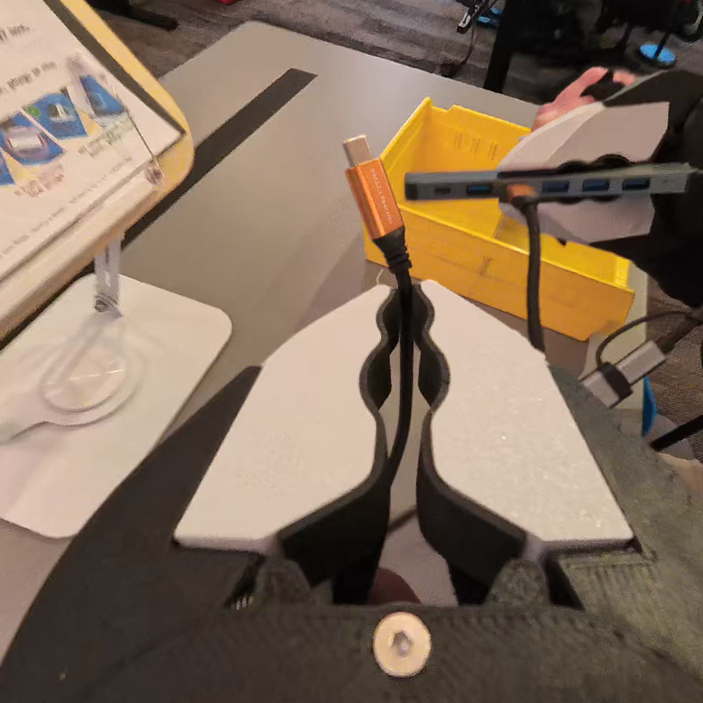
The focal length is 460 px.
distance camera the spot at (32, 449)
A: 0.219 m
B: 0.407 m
B
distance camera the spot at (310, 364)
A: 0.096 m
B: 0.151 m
A
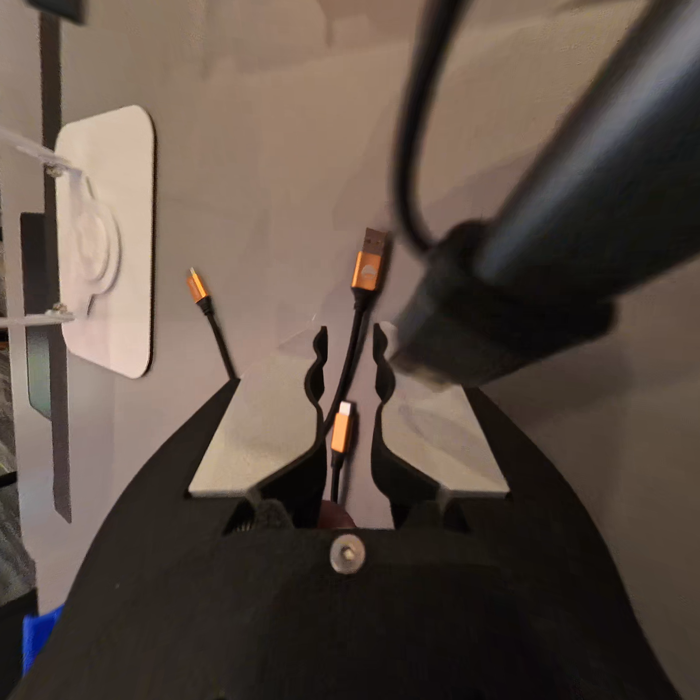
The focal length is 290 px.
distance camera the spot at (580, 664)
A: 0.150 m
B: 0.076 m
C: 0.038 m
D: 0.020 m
C
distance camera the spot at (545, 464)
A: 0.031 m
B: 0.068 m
B
